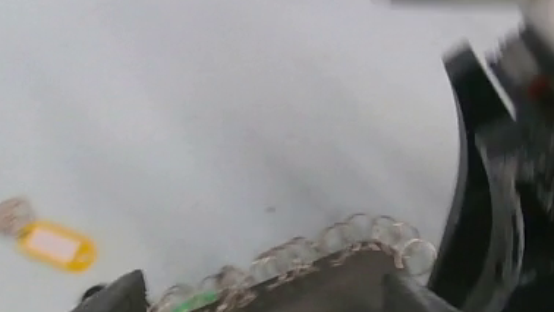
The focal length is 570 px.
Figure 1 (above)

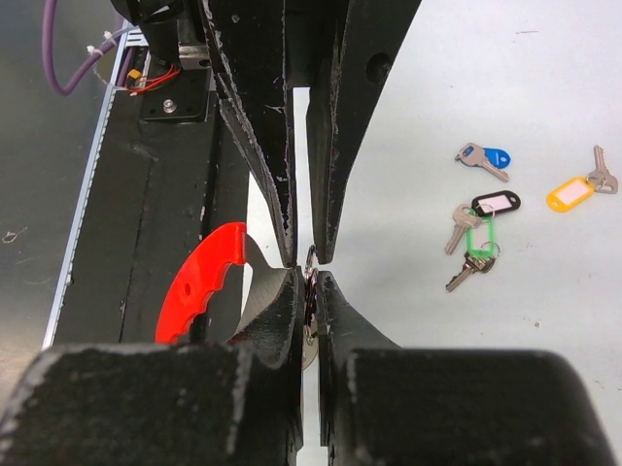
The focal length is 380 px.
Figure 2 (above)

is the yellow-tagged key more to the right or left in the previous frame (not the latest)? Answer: left
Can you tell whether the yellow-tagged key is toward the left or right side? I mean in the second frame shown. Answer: right
